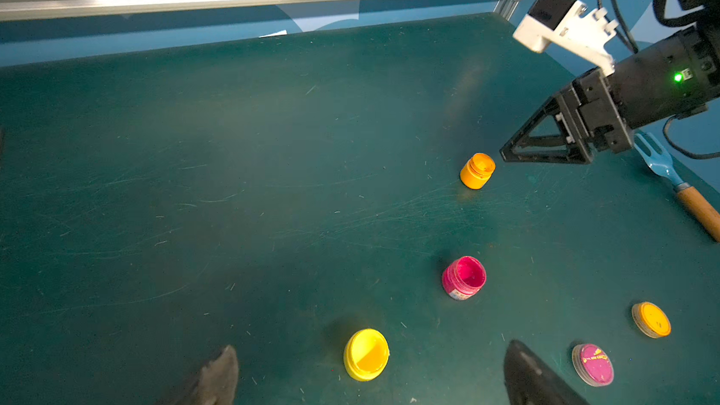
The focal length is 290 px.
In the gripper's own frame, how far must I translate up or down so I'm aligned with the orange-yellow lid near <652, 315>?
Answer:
17.1 cm down
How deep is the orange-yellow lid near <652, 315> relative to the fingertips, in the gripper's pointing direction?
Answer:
Approx. 15.8 cm
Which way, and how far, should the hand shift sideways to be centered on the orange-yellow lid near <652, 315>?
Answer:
31.1 cm to the right
